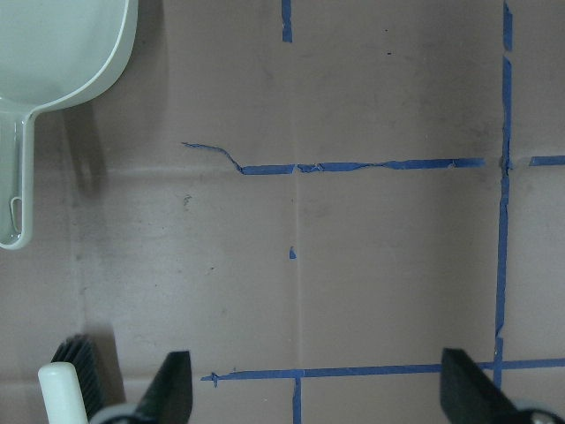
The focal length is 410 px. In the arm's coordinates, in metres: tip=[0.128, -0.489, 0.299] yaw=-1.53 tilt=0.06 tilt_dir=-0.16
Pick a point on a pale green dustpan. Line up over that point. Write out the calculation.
Pale green dustpan: pixel (65, 49)
Spot straight below the gripper: (292, 248)
Gap right in the image ≈ -0.238 m
Gap up in the image ≈ 0.223 m
Image right, in the arm's axes = (cos(yaw), sin(yaw)) = (cos(-1.53), sin(-1.53)) = (0.041, -0.999)
Image up, in the arm's axes = (-sin(yaw), cos(yaw)) = (0.999, 0.041)
Move = gap right × image right + gap up × image up = -0.238 × (0.041, -0.999) + 0.223 × (0.999, 0.041) = (0.213, 0.247) m
Target = tip + move = (0.128, -0.489) + (0.213, 0.247) = (0.341, -0.242) m
Length of the move = √(0.213² + 0.247²) = 0.326 m
Already lined up (within 0.02 m)? 0.326 ≥ 0.02, so no
